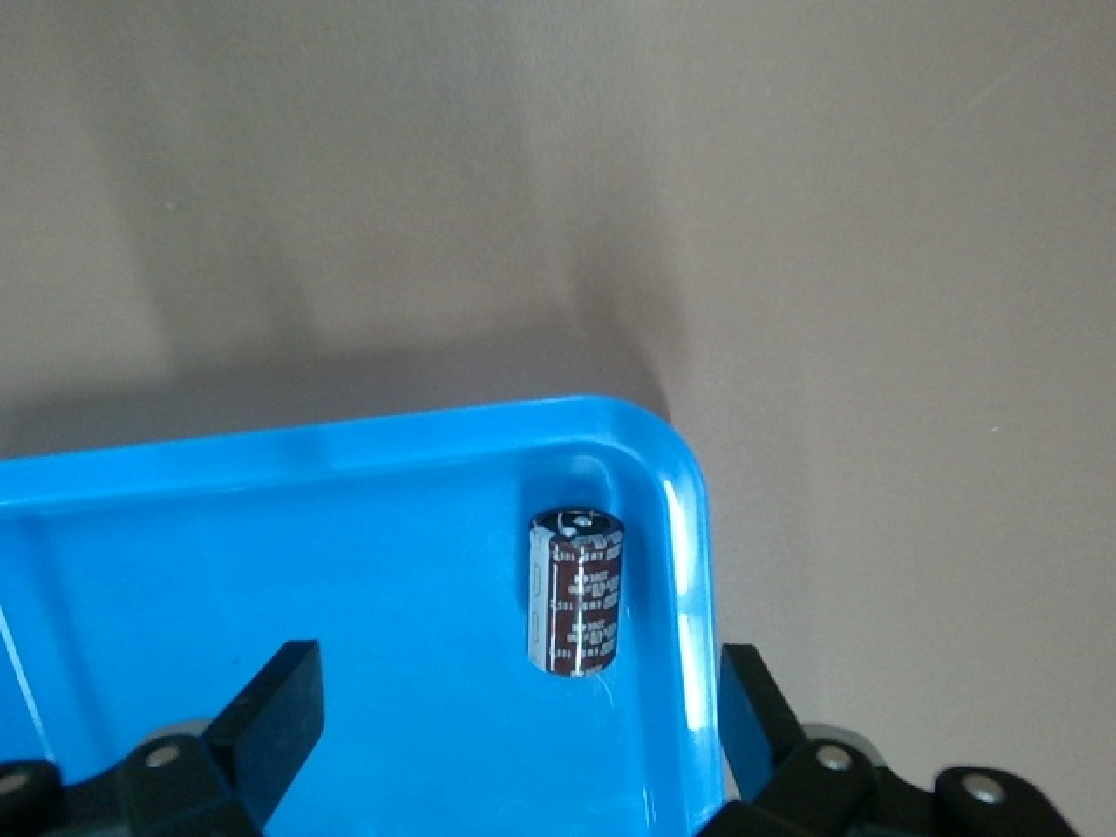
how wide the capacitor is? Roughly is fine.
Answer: 1 in
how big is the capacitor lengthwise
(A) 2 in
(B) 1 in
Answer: A
